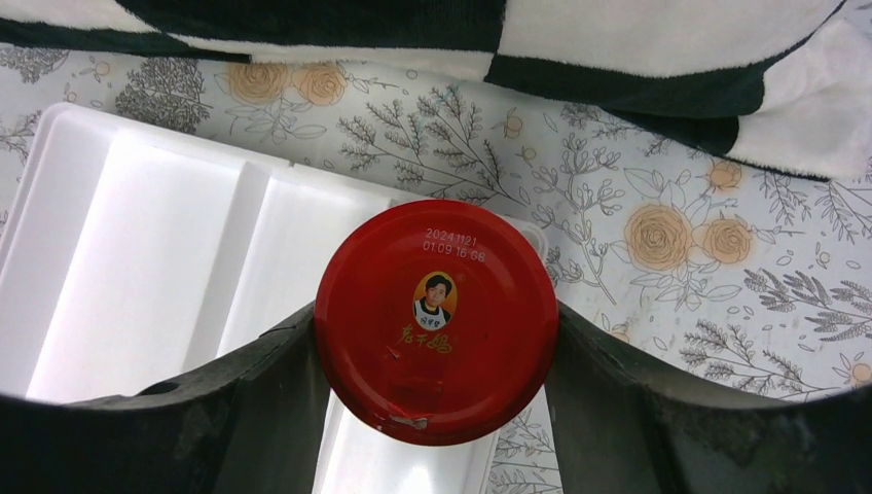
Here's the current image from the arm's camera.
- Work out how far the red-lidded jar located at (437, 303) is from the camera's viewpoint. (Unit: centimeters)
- 11.6 cm
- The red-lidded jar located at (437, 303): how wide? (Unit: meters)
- 0.064 m
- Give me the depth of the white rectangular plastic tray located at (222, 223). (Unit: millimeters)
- 264 mm
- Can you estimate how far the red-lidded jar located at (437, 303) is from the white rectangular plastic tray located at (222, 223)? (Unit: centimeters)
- 19.9 cm
